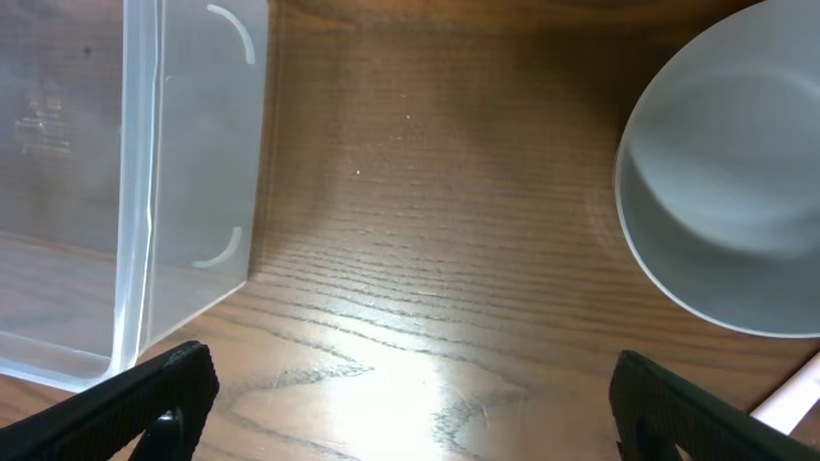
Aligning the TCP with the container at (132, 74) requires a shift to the left.
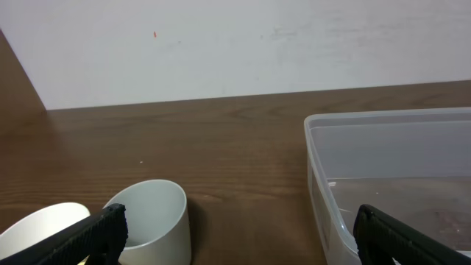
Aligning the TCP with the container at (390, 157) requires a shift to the right.
